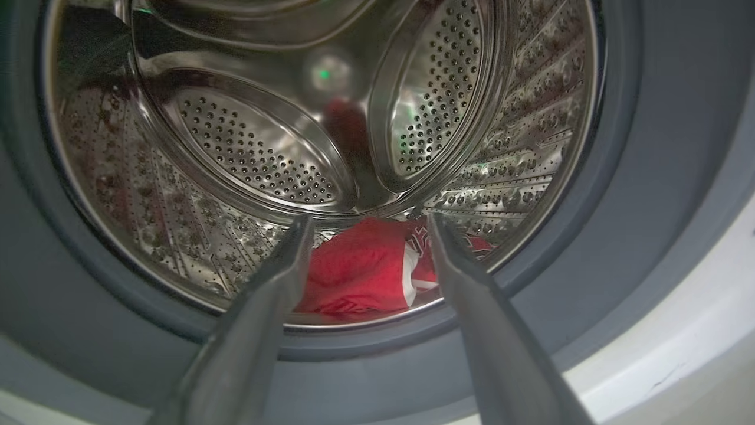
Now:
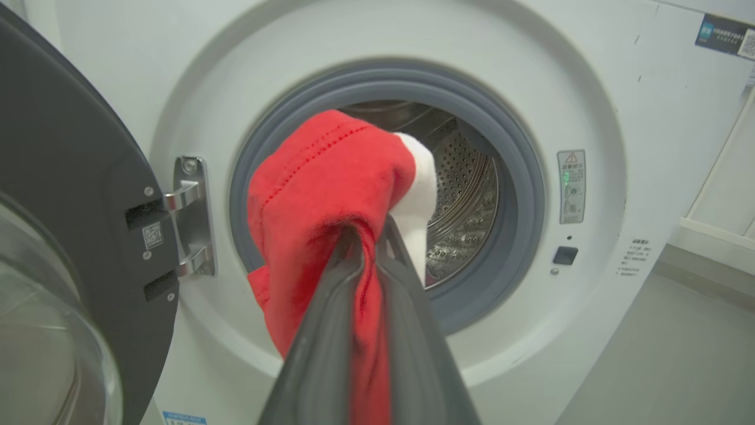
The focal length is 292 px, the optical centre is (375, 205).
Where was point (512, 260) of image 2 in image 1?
[678, 232]
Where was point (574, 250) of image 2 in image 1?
out of view
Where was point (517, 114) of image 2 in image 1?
out of view
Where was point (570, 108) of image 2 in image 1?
out of view
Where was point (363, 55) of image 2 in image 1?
out of view
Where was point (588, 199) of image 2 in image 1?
out of view
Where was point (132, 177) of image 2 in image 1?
out of view
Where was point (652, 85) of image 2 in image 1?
out of view
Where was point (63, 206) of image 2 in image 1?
out of view
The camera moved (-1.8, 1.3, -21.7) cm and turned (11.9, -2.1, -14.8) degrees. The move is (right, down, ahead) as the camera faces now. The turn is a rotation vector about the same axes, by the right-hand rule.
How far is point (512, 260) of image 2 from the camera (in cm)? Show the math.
Match in image 1: (678, 232)
Lens distortion: too large to triangulate
Depth by eye ~ 33.8 cm
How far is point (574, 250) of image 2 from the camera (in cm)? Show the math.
Match in image 1: out of view, so can't triangulate
Depth by eye ~ 33.0 cm
